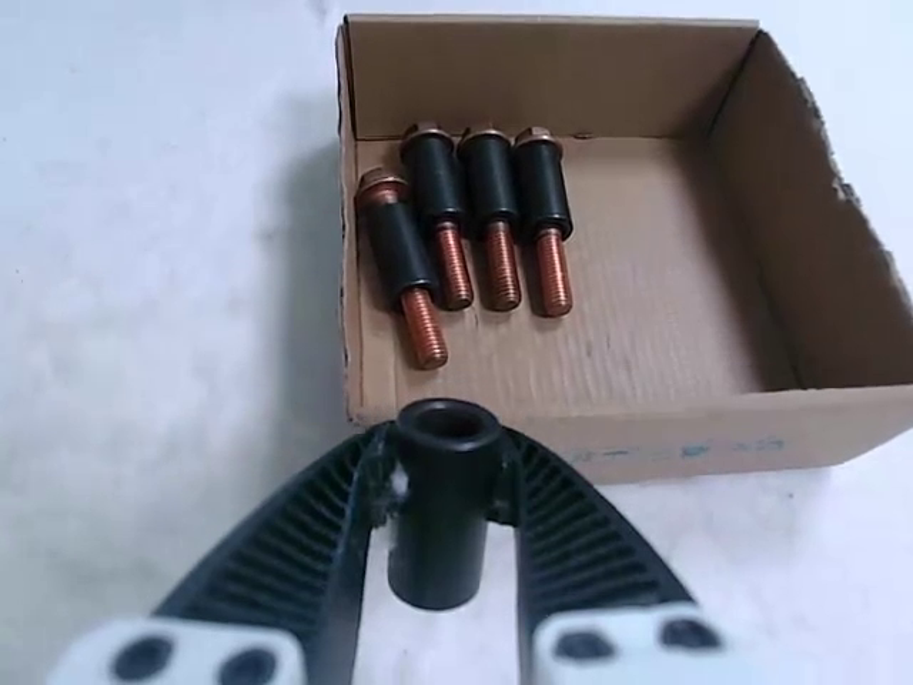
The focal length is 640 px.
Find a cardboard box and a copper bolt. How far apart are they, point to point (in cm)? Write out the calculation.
Cardboard box: at (736, 334), depth ≈ 22.2 cm
Copper bolt: at (549, 246), depth ≈ 22.2 cm
Gap in the image plane ≈ 7.1 cm
Depth gap = 22.2 - 22.2 = 0.0 cm
Distance = √(gap in the image plane² + depth gap²) = √(7.1² + 0.0²) = 7.1 cm
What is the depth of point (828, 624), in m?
0.177
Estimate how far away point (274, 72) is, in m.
0.270
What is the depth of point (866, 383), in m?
0.191
